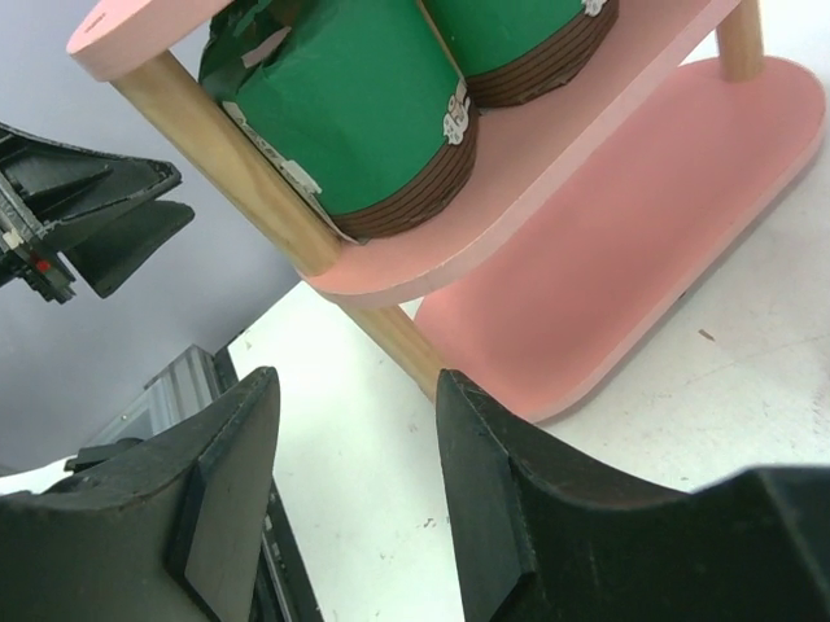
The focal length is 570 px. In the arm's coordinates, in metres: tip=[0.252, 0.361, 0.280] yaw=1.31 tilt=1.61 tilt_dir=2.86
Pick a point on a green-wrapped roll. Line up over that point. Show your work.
Green-wrapped roll: pixel (343, 96)
Where the gripper would land: (619, 617)
Gap right in the picture ≈ -0.006 m
Gap up in the picture ≈ 0.155 m
Picture right, in the arm's axes = (cos(yaw), sin(yaw)) = (cos(1.31), sin(1.31)) = (0.258, 0.966)
Picture up, in the arm's axes = (-sin(yaw), cos(yaw)) = (-0.966, 0.258)
Move = gap right * picture right + gap up * picture up = -0.006 * (0.258, 0.966) + 0.155 * (-0.966, 0.258) = (-0.151, 0.034) m
Target = tip + move = (0.252, 0.361) + (-0.151, 0.034) = (0.101, 0.395) m
Length of the move = sqrt((-0.151)^2 + 0.034^2) = 0.155 m
Lined up already (within 0.02 m)? 0.155 >= 0.02, so no
